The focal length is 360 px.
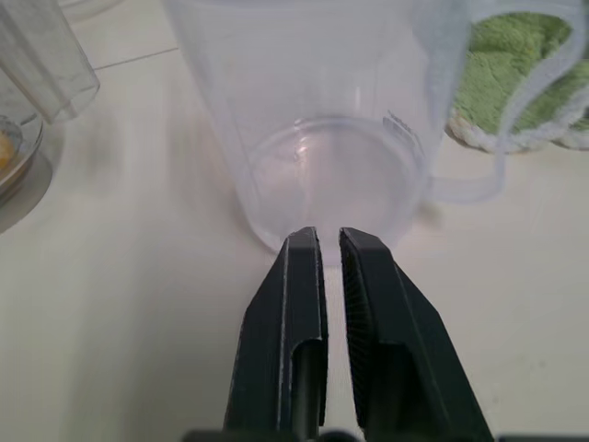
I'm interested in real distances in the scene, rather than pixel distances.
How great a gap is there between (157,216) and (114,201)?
0.108 ft

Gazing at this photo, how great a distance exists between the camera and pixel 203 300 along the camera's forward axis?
162 millimetres

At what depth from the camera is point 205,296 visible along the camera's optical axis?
163 mm

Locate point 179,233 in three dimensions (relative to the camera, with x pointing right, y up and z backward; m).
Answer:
(-0.058, -0.006, -0.186)

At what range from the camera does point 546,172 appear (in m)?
0.19

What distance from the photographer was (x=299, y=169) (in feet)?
0.63

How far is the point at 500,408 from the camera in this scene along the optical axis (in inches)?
4.95

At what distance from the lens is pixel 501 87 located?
0.711 feet

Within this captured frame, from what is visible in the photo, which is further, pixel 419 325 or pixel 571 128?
pixel 571 128

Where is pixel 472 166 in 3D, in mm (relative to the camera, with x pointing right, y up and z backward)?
(98, 30, -195)

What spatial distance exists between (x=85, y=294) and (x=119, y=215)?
0.05 m

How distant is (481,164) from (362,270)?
15.6 cm

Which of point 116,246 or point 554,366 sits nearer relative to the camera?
point 554,366

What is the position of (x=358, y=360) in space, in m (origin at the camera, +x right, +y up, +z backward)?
(0.013, -0.026, -0.069)

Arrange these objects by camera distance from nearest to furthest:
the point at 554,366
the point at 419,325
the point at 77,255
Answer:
1. the point at 419,325
2. the point at 554,366
3. the point at 77,255

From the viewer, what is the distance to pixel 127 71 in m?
0.28

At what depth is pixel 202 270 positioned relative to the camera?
17.1 centimetres

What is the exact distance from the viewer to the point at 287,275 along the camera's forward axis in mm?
73

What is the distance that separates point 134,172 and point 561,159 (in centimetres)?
24.2

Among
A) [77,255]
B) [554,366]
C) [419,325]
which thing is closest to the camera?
[419,325]

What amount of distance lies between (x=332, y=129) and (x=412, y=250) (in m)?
0.08

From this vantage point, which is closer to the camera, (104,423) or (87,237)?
(104,423)

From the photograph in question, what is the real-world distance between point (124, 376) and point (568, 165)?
0.24 m
